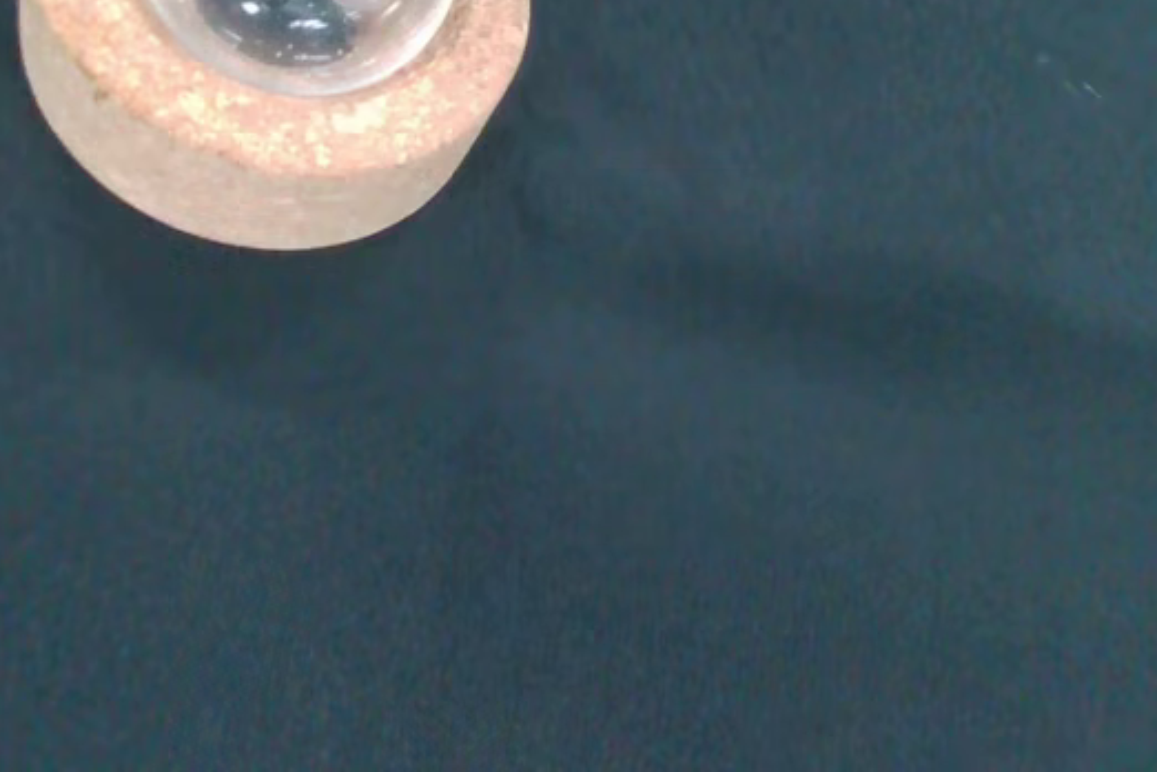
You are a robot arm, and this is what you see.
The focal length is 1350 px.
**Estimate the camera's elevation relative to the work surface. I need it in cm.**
about 21cm

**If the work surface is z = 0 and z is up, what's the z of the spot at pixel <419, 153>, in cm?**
about 3cm

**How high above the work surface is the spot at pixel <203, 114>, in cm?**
about 3cm

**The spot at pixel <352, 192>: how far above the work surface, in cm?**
about 2cm

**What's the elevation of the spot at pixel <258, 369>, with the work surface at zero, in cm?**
about 0cm

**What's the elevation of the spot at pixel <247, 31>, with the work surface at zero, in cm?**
about 3cm

